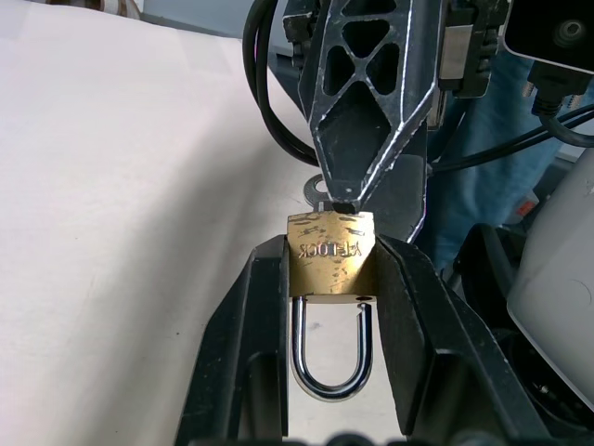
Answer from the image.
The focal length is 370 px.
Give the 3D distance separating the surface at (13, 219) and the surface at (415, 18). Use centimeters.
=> 26.5
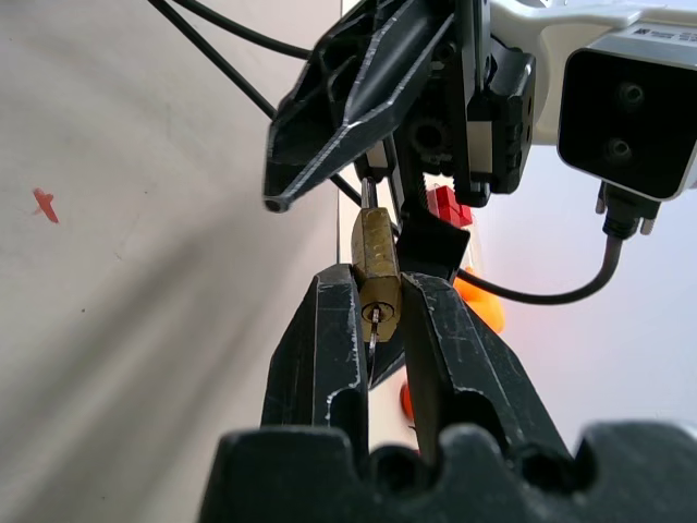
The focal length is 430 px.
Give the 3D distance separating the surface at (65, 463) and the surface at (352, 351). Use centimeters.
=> 16.6
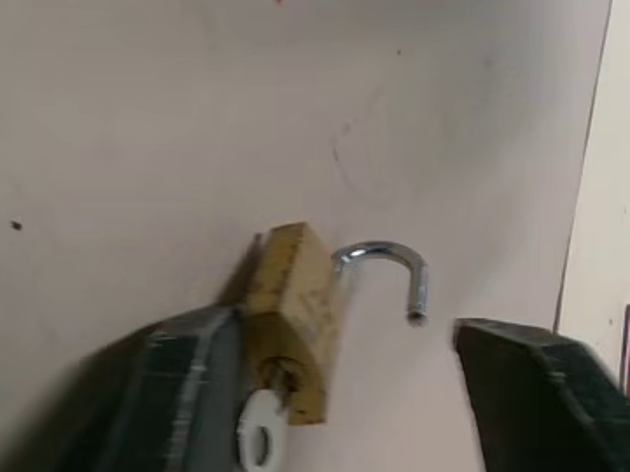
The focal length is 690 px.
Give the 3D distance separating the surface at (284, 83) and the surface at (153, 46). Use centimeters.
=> 3.2
